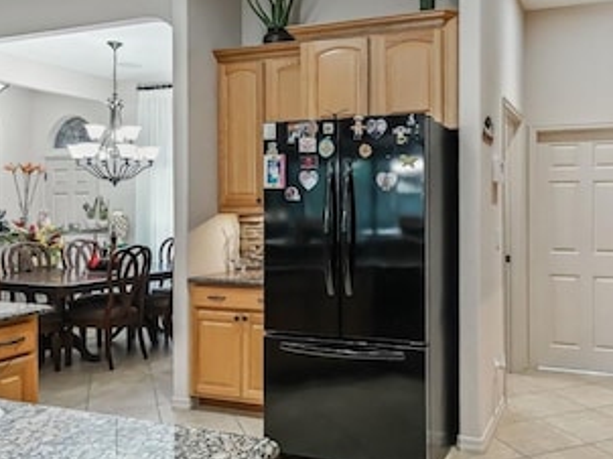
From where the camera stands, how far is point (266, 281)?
3.31 m

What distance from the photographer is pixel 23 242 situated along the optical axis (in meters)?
6.24

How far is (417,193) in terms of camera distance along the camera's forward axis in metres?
2.92

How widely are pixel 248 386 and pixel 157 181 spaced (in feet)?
14.5

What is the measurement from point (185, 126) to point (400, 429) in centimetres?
235

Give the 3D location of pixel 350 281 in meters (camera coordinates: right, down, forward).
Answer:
(0.23, 0.25, 3.08)

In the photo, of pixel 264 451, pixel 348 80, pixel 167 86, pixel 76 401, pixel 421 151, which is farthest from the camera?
pixel 167 86

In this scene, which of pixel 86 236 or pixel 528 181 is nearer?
pixel 528 181

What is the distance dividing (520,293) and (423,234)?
7.22 ft

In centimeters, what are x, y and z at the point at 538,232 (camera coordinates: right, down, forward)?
(187, 2, 474)

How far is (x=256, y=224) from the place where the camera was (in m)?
4.55

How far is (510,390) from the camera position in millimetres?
4279

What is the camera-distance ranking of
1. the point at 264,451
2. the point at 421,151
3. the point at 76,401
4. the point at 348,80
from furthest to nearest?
the point at 76,401 → the point at 348,80 → the point at 421,151 → the point at 264,451

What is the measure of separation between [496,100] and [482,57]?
45 cm

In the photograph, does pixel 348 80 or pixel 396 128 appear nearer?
pixel 396 128

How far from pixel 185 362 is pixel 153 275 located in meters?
1.79

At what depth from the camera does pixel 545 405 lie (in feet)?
12.9

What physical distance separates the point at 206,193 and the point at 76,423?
10.0 feet

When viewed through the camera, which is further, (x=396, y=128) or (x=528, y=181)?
(x=528, y=181)

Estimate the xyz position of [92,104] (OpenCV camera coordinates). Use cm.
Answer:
(-279, -168, 862)

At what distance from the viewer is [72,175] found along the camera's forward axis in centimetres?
873

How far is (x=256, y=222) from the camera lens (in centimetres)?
455

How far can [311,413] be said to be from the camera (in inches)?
127
